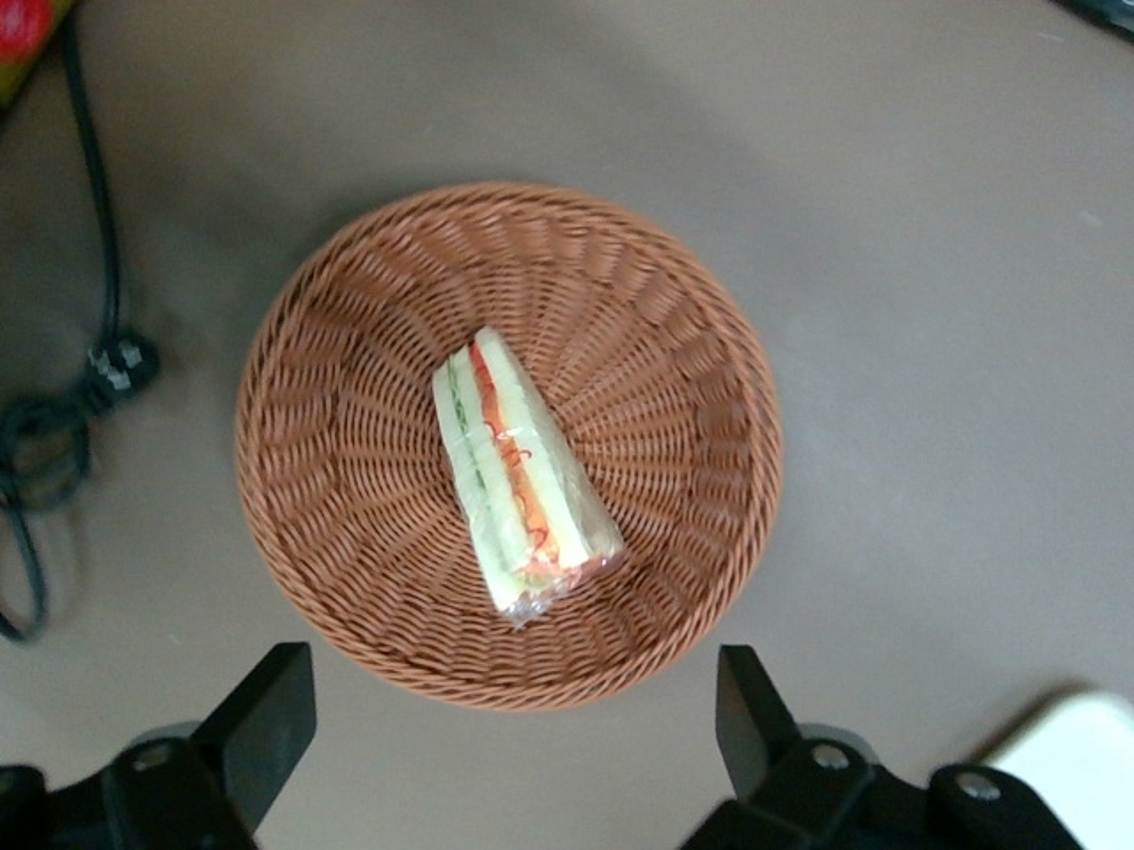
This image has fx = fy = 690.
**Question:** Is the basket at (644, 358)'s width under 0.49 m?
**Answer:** yes

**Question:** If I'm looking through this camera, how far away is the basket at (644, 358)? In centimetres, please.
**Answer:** About 39.9 cm from the camera.

